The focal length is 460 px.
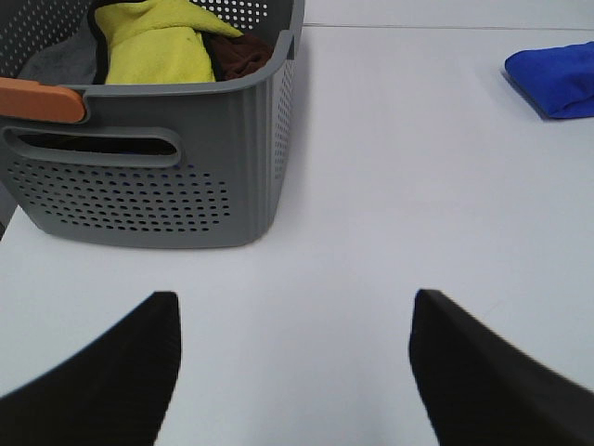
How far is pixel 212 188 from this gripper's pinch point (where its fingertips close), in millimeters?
251

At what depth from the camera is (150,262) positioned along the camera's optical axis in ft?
1.38

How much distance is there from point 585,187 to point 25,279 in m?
0.56

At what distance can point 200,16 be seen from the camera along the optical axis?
0.51 metres

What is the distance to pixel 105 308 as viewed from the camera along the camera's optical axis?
0.39 metres

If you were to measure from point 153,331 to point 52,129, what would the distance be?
10.34 inches

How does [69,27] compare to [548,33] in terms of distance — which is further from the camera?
[548,33]

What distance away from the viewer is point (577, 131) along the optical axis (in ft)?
1.80

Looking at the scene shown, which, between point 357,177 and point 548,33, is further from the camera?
point 548,33

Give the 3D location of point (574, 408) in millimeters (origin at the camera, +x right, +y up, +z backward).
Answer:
(41, -31, -69)

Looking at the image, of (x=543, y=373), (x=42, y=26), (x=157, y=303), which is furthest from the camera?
(x=42, y=26)

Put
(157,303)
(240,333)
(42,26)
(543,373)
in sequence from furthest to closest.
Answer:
(42,26) → (240,333) → (157,303) → (543,373)

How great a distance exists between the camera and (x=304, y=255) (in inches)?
16.84

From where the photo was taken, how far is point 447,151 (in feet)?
1.71

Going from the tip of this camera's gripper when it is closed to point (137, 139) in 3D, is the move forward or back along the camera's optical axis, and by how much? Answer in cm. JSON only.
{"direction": "forward", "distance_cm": 21.6}

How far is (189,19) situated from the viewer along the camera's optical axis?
494 millimetres

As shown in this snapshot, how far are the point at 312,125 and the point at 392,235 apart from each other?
176 mm

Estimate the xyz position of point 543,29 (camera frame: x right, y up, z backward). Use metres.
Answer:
(0.374, 0.262, -0.698)

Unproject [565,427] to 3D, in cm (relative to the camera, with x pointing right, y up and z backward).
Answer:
(3.7, -3.1, -6.3)

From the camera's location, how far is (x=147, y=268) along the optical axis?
41.7 centimetres

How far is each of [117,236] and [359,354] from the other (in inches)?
9.25

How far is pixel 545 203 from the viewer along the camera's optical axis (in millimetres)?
474

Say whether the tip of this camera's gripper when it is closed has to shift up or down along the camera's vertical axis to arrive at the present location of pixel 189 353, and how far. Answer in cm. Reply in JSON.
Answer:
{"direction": "down", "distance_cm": 8.8}

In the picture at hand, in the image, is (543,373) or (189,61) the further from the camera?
(189,61)

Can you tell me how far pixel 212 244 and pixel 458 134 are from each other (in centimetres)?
31.8

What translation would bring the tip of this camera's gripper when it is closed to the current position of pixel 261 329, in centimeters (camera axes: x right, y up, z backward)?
(-2.8, -7.3, -25.9)

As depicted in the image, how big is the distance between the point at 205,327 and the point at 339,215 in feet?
0.55
